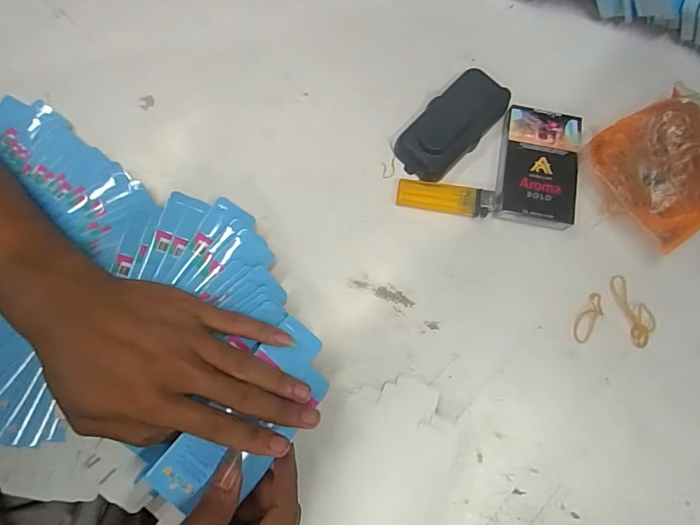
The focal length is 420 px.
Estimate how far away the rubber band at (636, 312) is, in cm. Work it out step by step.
Edge pixels: (615, 275), (645, 347)
Physical span ≈ 6.3 cm
Span in pixels = √((645 − 615)² + (347 − 275)²) = 78 px
Depth = focal length × physical span / span in pixels = 420 × 6.3 / 78 = 33.9 cm
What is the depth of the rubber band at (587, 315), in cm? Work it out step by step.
Edge pixels: (601, 296), (575, 340)
Physical span ≈ 4.1 cm
Span in pixels = √((601 − 575)² + (340 − 296)²) = 51 px
Depth = focal length × physical span / span in pixels = 420 × 4.1 / 51 = 33.8 cm
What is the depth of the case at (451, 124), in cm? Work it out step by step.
Edge pixels: (494, 80), (407, 174)
Physical span ≈ 10.8 cm
Span in pixels = √((494 − 407)² + (174 − 80)²) = 128 px
Depth = focal length × physical span / span in pixels = 420 × 10.8 / 128 = 35.4 cm
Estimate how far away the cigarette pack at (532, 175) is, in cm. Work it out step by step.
Edge pixels: (545, 110), (532, 224)
Physical span ≈ 9.7 cm
Span in pixels = √((545 − 532)² + (224 − 110)²) = 115 px
Depth = focal length × physical span / span in pixels = 420 × 9.7 / 115 = 35.4 cm
